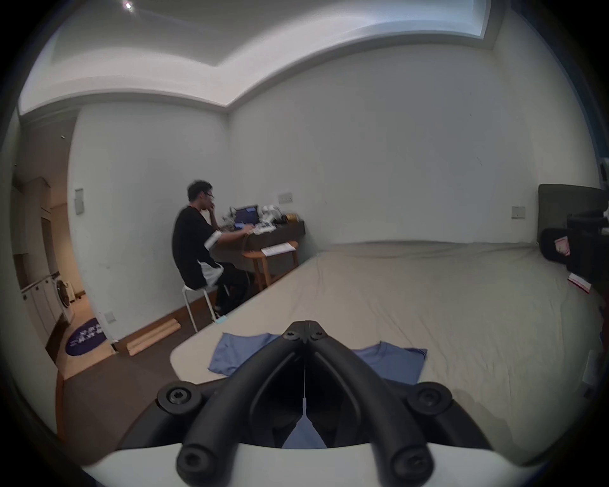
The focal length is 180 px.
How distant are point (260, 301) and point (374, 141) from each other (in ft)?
4.638

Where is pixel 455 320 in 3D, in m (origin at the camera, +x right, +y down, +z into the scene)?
(0.510, 0.257, 0.433)

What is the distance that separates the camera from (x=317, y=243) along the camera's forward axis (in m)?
1.752

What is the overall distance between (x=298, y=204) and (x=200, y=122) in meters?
1.597

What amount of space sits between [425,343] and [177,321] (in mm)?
1995

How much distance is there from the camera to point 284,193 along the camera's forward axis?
5.850 ft

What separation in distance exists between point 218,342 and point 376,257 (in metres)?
1.045

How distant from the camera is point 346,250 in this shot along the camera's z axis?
1392 mm

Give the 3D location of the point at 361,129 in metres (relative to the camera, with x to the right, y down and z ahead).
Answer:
(0.469, -0.956, 1.254)

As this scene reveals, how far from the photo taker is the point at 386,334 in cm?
48.2

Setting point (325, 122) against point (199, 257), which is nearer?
point (199, 257)

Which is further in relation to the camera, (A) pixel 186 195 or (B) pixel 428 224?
(A) pixel 186 195

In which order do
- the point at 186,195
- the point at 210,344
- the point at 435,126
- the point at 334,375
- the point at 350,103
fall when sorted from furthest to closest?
the point at 186,195 > the point at 350,103 > the point at 435,126 > the point at 210,344 > the point at 334,375

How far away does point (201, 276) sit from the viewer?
1.127 metres

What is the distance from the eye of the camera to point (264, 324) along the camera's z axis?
632 millimetres

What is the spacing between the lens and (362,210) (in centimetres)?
145.1

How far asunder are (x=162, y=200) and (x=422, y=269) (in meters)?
2.153

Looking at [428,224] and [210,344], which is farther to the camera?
[428,224]

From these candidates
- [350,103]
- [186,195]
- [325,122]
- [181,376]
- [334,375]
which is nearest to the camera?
[334,375]

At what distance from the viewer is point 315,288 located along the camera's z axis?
876mm

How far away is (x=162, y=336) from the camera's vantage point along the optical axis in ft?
3.768

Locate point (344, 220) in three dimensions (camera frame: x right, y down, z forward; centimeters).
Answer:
(35.6, -21.1, 155.6)

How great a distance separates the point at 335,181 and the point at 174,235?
53.64 inches
